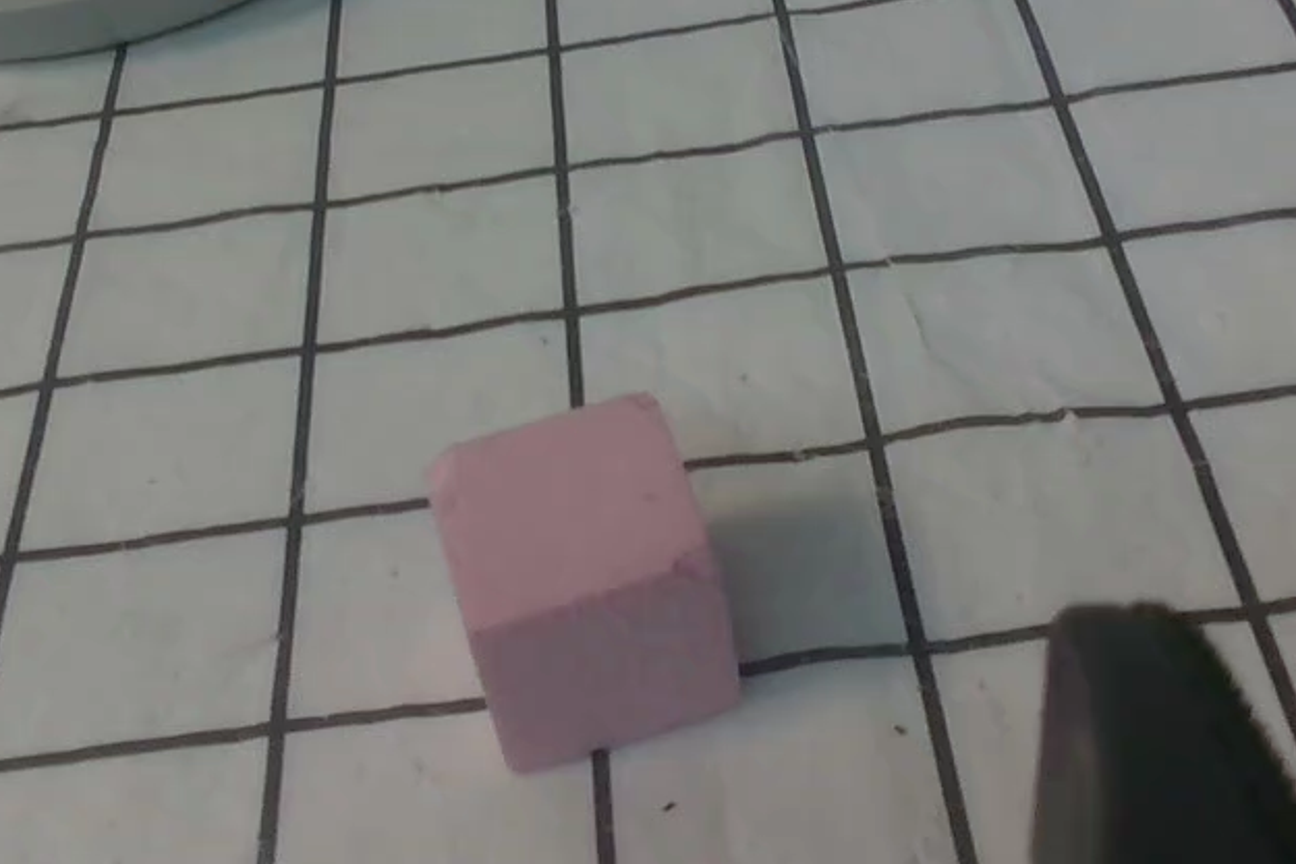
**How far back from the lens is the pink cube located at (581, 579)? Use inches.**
9.8

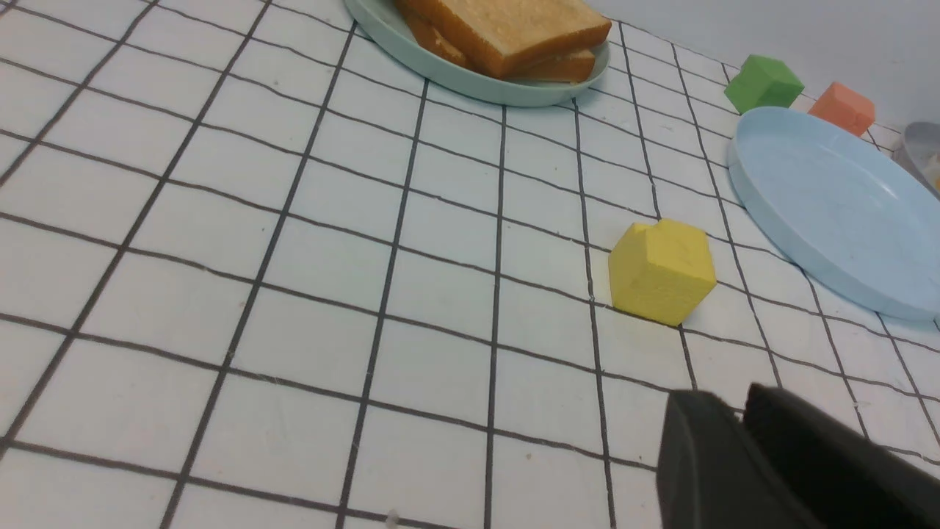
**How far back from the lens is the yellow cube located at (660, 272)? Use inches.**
11.6

